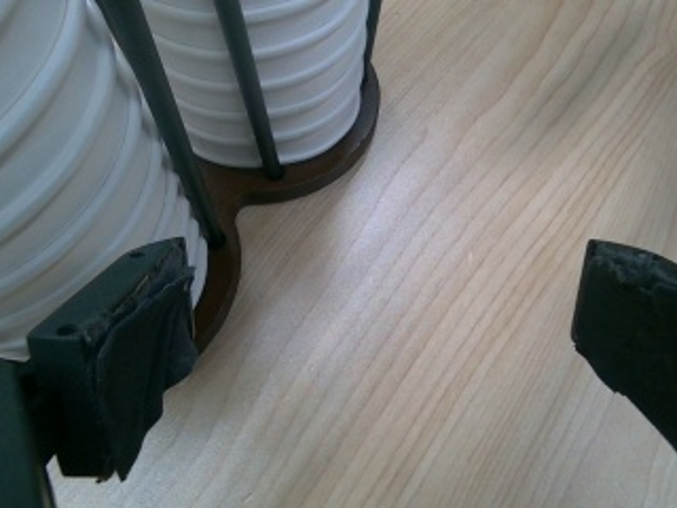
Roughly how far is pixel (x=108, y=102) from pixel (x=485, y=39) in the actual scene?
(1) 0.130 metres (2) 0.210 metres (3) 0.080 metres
(2) 0.210 metres
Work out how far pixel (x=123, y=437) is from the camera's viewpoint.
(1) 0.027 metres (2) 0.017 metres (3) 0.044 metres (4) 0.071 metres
(4) 0.071 metres
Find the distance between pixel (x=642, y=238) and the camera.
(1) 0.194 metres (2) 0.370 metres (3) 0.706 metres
(1) 0.194 metres
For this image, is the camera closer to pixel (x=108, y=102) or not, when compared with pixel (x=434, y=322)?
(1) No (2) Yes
(2) Yes
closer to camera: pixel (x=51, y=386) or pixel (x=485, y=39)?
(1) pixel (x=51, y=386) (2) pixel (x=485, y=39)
(1) pixel (x=51, y=386)
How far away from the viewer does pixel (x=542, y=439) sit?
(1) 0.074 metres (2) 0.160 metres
(2) 0.160 metres
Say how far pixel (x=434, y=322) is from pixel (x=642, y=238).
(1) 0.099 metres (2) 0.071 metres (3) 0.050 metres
(1) 0.099 metres
